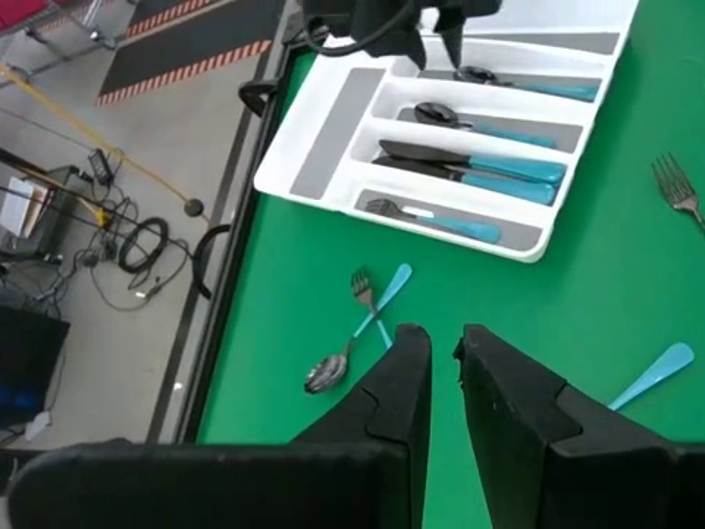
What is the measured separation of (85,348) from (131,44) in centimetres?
211.9

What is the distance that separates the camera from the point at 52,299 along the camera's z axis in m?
2.594

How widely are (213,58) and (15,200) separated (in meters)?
1.284

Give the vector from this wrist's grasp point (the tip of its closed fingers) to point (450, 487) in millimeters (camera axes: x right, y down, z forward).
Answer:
(64, 173, 296)

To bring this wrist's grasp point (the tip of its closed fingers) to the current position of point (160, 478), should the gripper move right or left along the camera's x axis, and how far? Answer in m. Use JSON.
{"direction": "left", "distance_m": 0.036}

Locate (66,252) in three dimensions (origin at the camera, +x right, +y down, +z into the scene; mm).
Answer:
(-1535, -67, 2728)

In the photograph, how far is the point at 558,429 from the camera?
0.059m

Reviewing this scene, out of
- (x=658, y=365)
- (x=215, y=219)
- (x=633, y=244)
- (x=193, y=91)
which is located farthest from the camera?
(x=193, y=91)

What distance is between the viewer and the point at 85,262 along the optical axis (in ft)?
8.472

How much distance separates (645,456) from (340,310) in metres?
0.503

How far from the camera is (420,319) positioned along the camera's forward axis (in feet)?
1.576

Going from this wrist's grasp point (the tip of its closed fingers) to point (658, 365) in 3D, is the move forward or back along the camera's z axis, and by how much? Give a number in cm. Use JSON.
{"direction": "forward", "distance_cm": 23.9}

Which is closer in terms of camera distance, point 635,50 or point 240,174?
point 635,50

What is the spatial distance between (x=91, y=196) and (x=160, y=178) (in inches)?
23.05

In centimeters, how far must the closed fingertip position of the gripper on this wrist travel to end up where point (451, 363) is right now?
35.3

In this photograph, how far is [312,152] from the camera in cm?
65.0

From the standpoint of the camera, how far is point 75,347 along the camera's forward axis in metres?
2.376

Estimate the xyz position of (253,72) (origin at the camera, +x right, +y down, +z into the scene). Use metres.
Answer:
(-0.486, -0.955, 2.434)

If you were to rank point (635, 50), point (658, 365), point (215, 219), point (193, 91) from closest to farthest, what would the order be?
1. point (658, 365)
2. point (635, 50)
3. point (215, 219)
4. point (193, 91)

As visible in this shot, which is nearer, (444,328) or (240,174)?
(444,328)

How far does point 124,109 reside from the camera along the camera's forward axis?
301.9cm

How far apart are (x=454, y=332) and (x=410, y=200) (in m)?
0.161

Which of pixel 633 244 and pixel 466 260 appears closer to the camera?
pixel 633 244

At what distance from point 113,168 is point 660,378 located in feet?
9.862

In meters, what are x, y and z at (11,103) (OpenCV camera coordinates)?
(-2.554, -1.211, 3.842)

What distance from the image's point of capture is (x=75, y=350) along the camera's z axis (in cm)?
236.5

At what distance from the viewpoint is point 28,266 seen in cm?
278.3
